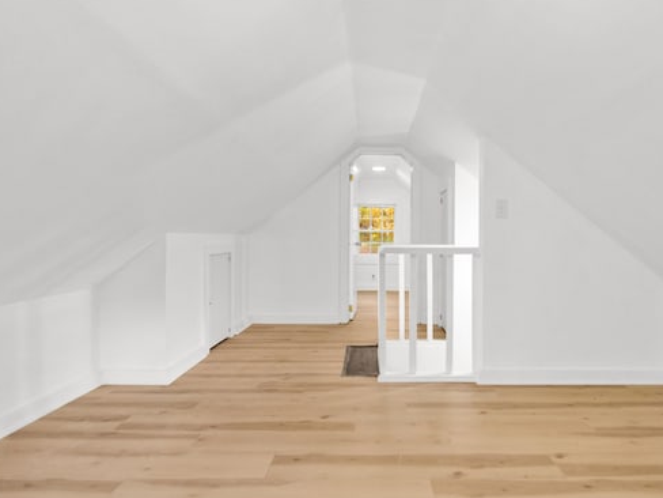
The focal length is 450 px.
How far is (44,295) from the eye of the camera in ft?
8.86

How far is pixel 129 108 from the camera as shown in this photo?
1.67m

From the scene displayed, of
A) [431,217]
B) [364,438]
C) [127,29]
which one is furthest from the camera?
[431,217]

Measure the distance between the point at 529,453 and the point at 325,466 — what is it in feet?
3.09

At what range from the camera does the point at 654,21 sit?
1.38 m

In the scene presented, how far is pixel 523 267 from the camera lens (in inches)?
119

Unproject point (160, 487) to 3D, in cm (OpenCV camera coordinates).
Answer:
(-67, 95, 188)

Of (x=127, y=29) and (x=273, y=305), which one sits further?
(x=273, y=305)

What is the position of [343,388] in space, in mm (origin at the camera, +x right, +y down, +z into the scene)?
(86, 943, 3081)

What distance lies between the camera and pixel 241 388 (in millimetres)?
3122

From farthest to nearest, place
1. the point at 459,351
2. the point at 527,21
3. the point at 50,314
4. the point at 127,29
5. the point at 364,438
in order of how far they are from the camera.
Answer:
the point at 459,351, the point at 50,314, the point at 364,438, the point at 527,21, the point at 127,29

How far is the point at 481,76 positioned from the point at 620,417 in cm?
208

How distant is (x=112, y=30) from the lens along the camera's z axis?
52.0 inches

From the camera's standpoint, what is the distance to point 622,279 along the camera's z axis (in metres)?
2.95

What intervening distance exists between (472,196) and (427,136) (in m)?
0.79

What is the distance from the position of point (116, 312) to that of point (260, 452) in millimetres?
1585

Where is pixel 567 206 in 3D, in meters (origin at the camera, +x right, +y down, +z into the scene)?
(1.62, -0.29, 2.97)

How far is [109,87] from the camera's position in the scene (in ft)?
4.92

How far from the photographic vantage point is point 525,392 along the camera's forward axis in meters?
2.89

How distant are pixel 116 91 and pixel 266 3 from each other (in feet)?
2.18

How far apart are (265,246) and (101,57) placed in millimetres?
4202

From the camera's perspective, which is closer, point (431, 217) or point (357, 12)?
point (357, 12)

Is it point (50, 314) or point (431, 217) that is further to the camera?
point (431, 217)
